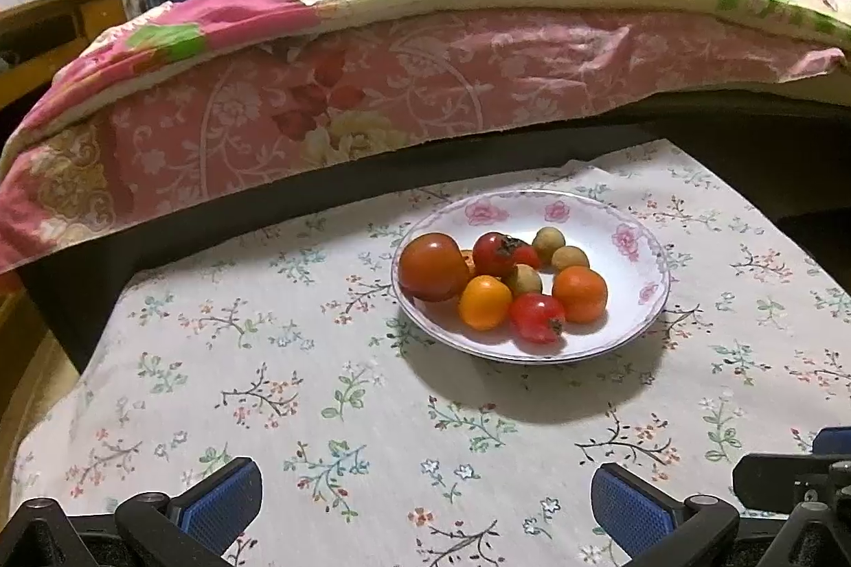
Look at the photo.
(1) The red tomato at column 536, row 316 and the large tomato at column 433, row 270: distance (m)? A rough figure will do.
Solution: It comes to 0.07 m.
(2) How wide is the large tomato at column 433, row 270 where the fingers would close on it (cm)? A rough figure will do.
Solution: About 4 cm, judging by the image.
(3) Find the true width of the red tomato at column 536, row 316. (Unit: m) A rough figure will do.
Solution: Probably around 0.03 m.
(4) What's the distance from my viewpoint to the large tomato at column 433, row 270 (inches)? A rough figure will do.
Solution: Somewhere near 12 in.
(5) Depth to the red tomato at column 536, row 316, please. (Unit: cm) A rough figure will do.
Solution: 29 cm from the camera.
